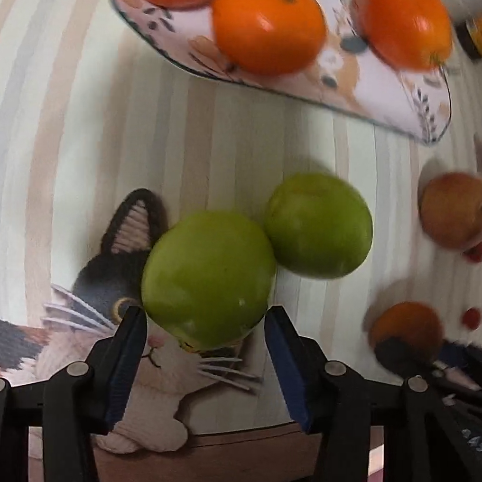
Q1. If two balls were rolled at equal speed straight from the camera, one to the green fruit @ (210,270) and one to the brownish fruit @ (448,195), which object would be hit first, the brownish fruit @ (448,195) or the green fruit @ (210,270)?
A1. the green fruit

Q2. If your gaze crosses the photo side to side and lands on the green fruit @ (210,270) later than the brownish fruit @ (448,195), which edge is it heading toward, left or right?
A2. left

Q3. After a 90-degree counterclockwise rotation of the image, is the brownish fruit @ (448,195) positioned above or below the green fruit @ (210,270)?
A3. above

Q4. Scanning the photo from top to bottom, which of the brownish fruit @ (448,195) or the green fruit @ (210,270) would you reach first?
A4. the brownish fruit

